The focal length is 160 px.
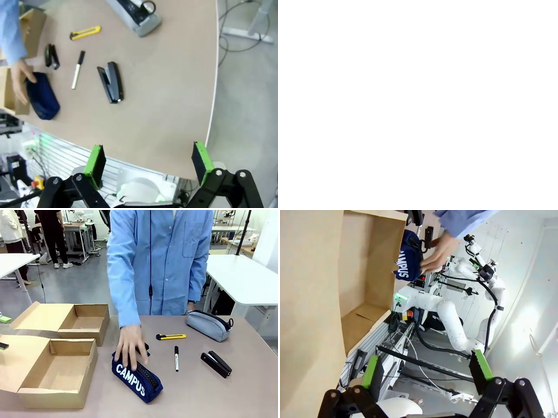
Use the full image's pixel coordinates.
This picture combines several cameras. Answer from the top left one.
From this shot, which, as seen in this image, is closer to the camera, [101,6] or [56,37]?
[101,6]

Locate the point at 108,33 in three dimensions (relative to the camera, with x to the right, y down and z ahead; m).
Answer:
(-0.098, -0.239, 0.468)

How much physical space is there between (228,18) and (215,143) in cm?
107.2

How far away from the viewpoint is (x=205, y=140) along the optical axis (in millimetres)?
365

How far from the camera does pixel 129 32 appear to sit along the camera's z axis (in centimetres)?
43.9

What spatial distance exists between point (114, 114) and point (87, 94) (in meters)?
0.124

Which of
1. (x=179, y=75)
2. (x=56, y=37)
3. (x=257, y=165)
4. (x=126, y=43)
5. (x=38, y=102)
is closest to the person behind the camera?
(x=179, y=75)

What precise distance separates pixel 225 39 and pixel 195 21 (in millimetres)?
954

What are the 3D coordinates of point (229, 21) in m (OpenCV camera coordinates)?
(0.775, -0.743, 1.069)

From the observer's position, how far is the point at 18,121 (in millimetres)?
2013

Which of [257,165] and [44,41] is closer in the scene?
[44,41]

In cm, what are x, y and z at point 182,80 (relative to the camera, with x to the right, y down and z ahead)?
(10.8, -6.7, 38.5)

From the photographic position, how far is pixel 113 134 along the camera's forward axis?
0.464 m

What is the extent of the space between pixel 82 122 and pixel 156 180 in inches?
13.52

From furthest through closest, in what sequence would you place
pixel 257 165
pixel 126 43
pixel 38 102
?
pixel 257 165, pixel 38 102, pixel 126 43

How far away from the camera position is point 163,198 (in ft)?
1.713

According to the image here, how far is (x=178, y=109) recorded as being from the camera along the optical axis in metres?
0.389

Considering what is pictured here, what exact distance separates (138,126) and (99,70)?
19.5 cm

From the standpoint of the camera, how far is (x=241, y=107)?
3.412 feet

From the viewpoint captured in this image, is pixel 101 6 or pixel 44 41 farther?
pixel 44 41

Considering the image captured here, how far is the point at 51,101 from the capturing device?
540mm

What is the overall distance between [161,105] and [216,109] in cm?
88.9

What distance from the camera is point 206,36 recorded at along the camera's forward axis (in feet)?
1.166
